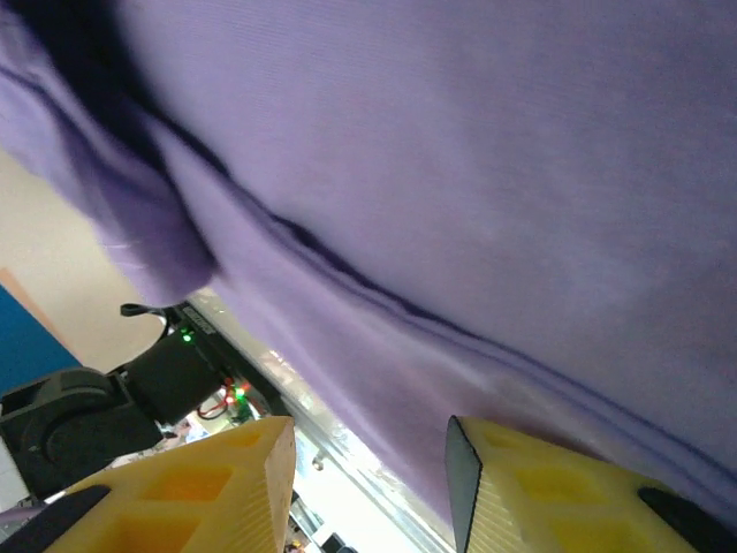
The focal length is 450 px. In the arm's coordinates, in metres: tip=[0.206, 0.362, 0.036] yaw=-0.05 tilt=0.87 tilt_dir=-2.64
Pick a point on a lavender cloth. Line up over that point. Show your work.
Lavender cloth: at (466, 207)
Where the gripper would land: (427, 384)
Error right in the picture ≈ -0.001 m
Error up in the picture ≈ 0.051 m
Picture right, in the arm's axes = (cos(yaw), sin(yaw)) = (cos(-0.05), sin(-0.05)) = (0.999, -0.050)
Picture up, in the arm's axes = (-sin(yaw), cos(yaw)) = (0.050, 0.999)
Move = error right · picture right + error up · picture up = -0.001 · (0.999, -0.050) + 0.051 · (0.050, 0.999) = (0.002, 0.051) m
Target = tip + move = (0.206, 0.362) + (0.002, 0.051) = (0.208, 0.413) m
Distance to move = √(0.002² + 0.051²) = 0.051 m
Already lined up (within 0.02 m)? 0.051 ≥ 0.02, so no
